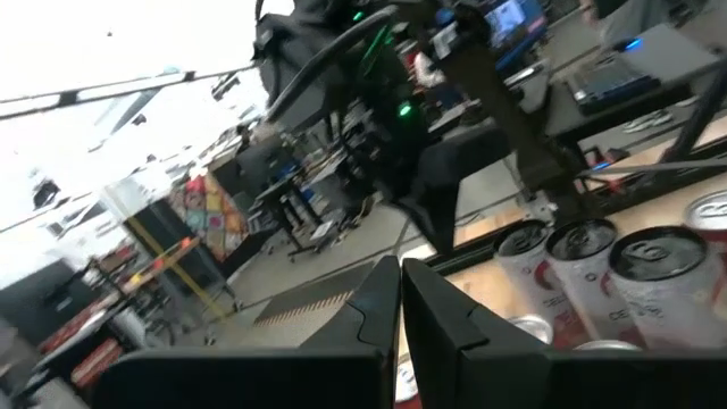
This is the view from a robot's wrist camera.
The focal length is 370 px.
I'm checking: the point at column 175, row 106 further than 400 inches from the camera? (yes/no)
no
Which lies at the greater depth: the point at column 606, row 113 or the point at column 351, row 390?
point at column 606, row 113
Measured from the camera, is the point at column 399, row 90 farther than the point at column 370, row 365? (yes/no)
yes
